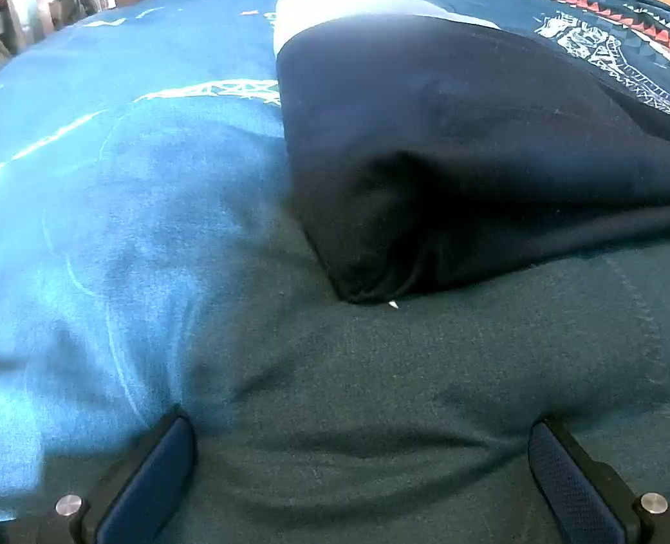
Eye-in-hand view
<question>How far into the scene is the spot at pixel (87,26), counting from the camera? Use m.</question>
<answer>0.557</answer>
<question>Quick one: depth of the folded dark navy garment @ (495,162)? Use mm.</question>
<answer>96</answer>
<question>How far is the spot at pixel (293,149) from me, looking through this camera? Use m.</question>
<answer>0.150</answer>
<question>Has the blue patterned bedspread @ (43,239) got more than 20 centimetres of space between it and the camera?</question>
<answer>No.</answer>
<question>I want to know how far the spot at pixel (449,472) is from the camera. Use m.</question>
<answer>0.080</answer>
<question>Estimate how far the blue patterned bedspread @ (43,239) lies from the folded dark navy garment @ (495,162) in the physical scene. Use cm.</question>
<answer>15.9</answer>
